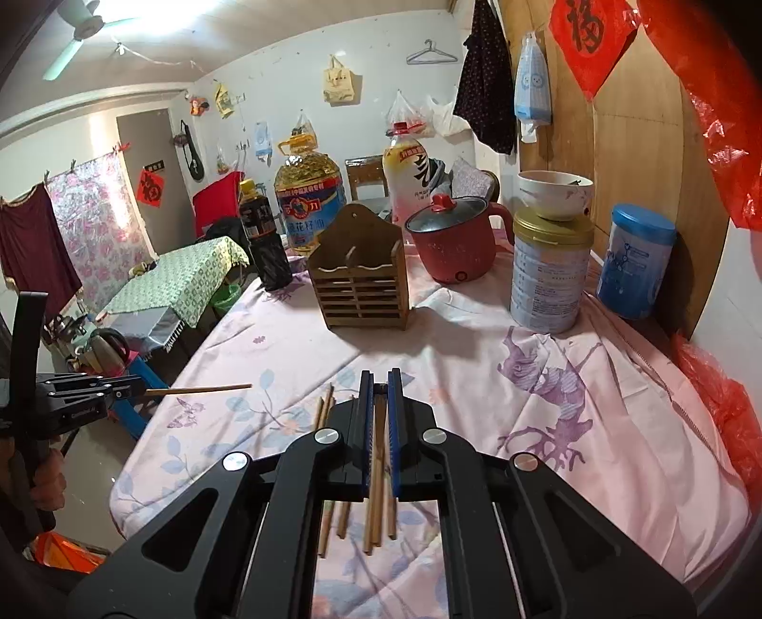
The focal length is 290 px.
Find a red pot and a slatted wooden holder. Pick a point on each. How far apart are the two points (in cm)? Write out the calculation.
Red pot: pixel (453, 237), depth ≈ 49.0 cm
Slatted wooden holder: pixel (358, 274), depth ≈ 43.8 cm
Difference in the image plane ≈ 17.5 cm
Depth difference = 49.0 - 43.8 = 5.2 cm
Straight-line distance = sqrt(difference in the image plane^2 + depth difference^2) = sqrt(17.5^2 + 5.2^2) = 18.3 cm
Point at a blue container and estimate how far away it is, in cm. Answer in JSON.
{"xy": [620, 282], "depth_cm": 37.4}
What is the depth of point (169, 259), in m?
1.861
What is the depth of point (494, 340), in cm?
42.5
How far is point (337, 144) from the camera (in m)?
2.360
